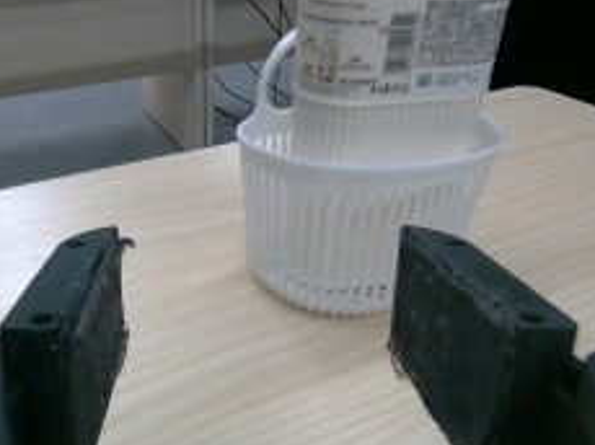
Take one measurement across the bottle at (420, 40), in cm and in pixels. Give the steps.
Actual size ≈ 9.3 cm
Opposite edges: (296, 37), (497, 42)
Apparent size = sqrt((497 - 296)^2 + (42 - 37)^2) = 201 px
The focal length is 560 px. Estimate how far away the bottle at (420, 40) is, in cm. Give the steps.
Depth = focal length * actual size / apparent size = 560 * 9.3 / 201 = 25.9 cm
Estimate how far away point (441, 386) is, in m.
0.088
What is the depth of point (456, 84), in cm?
26.5
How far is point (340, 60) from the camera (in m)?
0.254
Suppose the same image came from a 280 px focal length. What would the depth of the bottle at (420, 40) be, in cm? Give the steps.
Depth = focal length * actual size / apparent size = 280 * 9.3 / 201 = 13.0 cm
